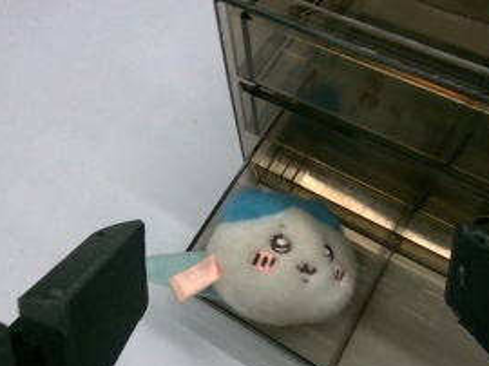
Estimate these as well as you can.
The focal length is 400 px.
Q1. quick one: in the image, would the plush toy go down or up to get to the blue tuft?
A1. Up.

Q2. Check this for me: is the plush toy narrower than 100mm? True or false?
A2. True.

